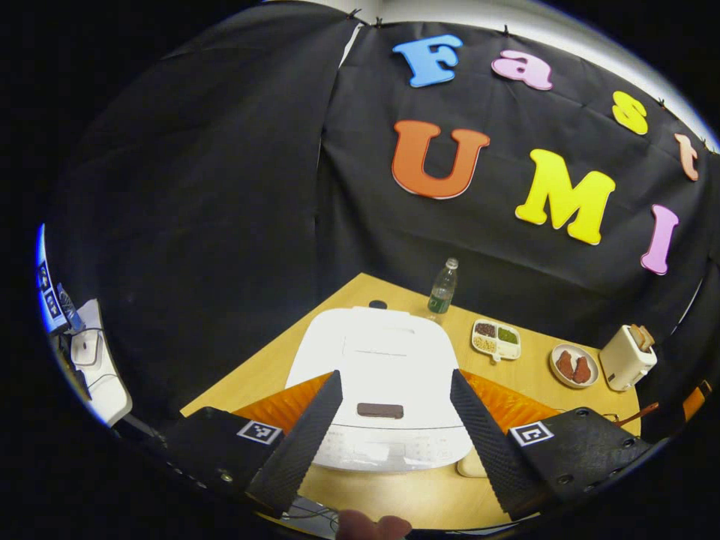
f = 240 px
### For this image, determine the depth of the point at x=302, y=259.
935 millimetres

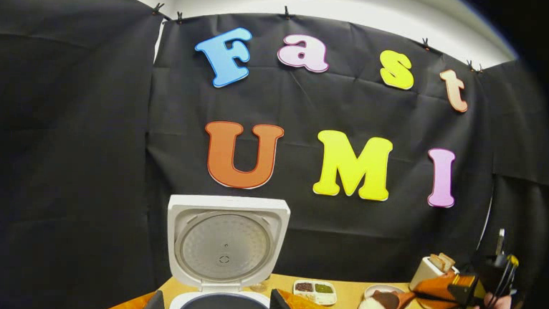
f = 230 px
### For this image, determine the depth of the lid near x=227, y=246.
398 millimetres

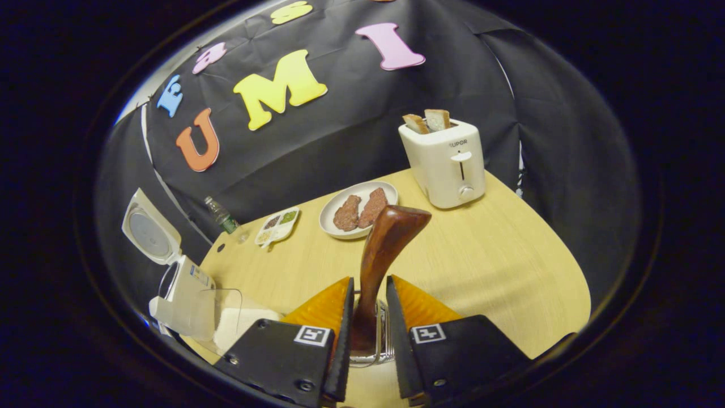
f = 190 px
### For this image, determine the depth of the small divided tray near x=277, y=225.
533 millimetres

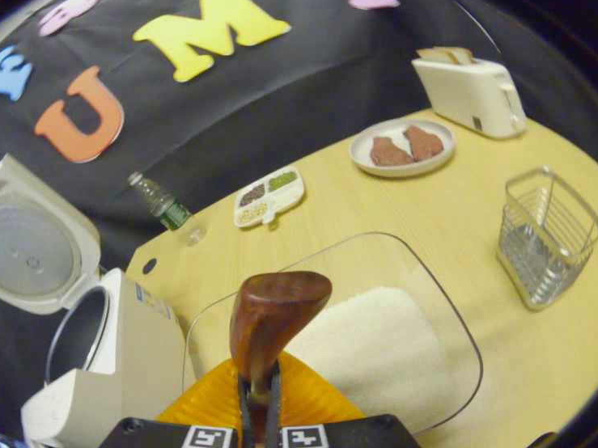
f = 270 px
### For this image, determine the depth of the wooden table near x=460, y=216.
305 millimetres

